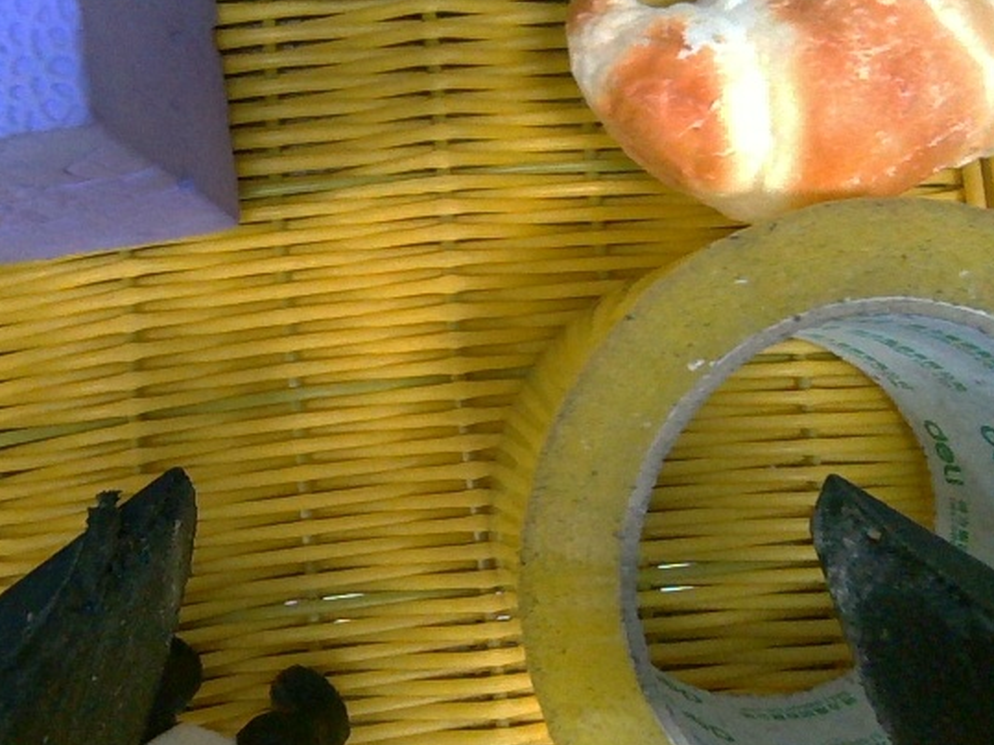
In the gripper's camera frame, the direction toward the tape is up.
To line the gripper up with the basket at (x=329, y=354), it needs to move 3.1 centimetres left.
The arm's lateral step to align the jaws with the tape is 5.9 centimetres right.
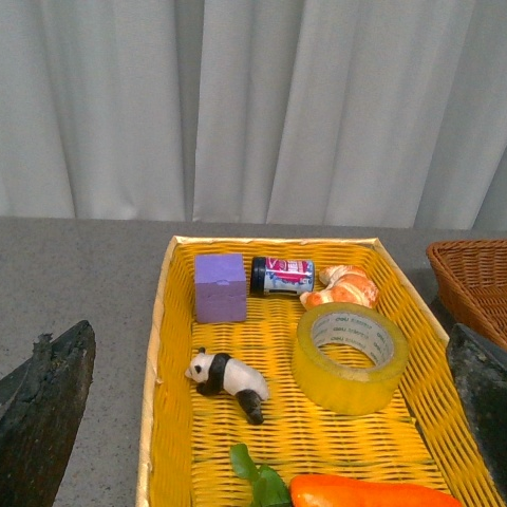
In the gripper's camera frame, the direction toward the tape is down.
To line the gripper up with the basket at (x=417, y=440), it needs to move 16.3 centimetres right.
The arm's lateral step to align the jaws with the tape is 9.7 centimetres right.
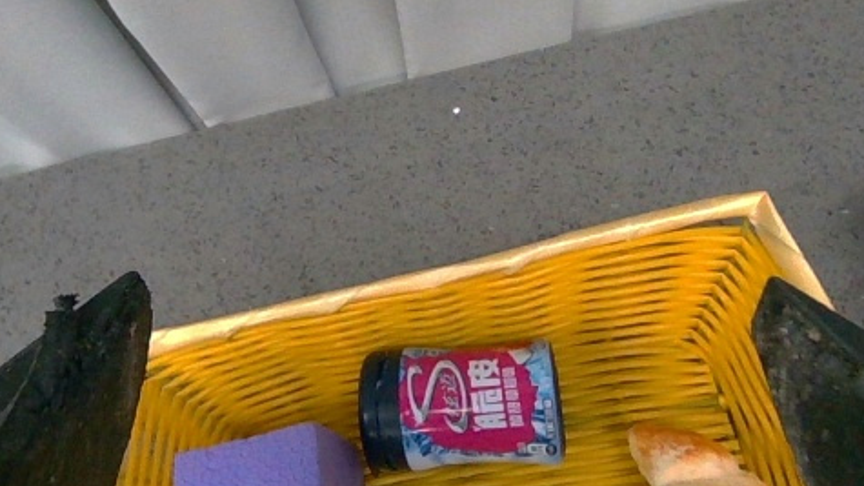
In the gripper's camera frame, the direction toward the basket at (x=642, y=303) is down.
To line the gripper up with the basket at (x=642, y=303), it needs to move 10.3 centimetres right.
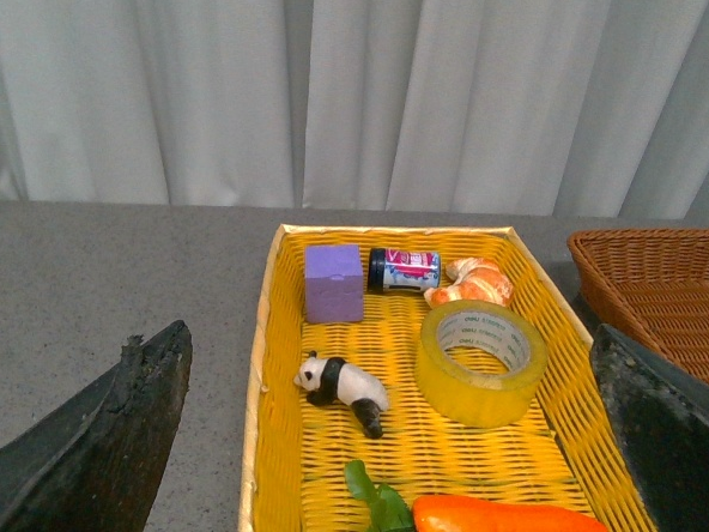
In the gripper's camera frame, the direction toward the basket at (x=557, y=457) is down.
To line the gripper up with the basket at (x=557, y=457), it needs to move 16.3 centimetres right.
